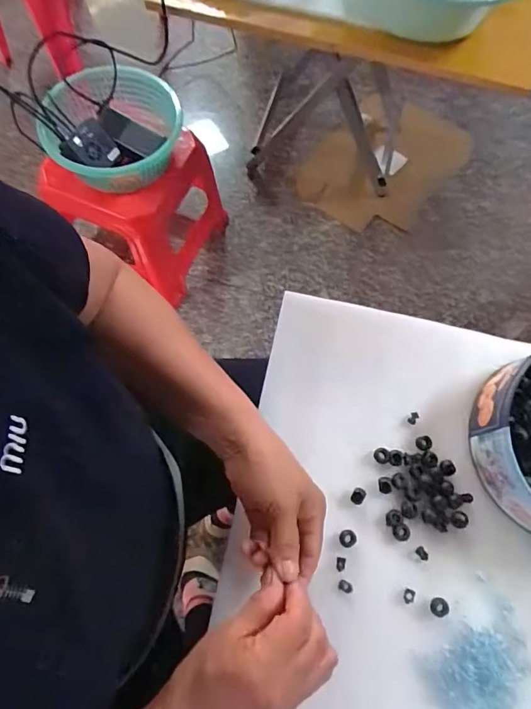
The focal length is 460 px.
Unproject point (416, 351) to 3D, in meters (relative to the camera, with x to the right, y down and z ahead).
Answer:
(0.157, -0.004, 0.481)

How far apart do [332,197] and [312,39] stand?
0.557 m

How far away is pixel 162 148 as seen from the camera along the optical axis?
807 millimetres

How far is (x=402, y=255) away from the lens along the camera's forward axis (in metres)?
1.157

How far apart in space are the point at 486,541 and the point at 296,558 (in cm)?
19.9

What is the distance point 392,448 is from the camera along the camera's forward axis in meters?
0.463

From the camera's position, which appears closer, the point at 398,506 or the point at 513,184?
the point at 398,506

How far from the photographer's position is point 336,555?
429mm

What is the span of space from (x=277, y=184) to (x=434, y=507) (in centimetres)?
101.3

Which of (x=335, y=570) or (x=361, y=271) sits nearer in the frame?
(x=335, y=570)

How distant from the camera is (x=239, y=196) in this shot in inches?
48.23

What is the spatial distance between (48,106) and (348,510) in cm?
82.5

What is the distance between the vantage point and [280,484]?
364 mm

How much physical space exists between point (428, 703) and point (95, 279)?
0.459 meters

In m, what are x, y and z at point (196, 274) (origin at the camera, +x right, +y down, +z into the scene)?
(-0.168, -0.195, 1.125)

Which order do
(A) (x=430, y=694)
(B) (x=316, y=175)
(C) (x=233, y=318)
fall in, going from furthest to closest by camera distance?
1. (B) (x=316, y=175)
2. (C) (x=233, y=318)
3. (A) (x=430, y=694)

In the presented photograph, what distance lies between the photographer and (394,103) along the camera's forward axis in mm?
1290

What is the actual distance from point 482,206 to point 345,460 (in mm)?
962

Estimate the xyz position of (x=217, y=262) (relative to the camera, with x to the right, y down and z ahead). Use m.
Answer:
(-0.118, -0.227, 1.146)

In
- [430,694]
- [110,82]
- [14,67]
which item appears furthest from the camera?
[14,67]

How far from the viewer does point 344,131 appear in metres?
1.195

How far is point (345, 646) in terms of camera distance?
411 mm

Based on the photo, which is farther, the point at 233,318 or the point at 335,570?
the point at 233,318
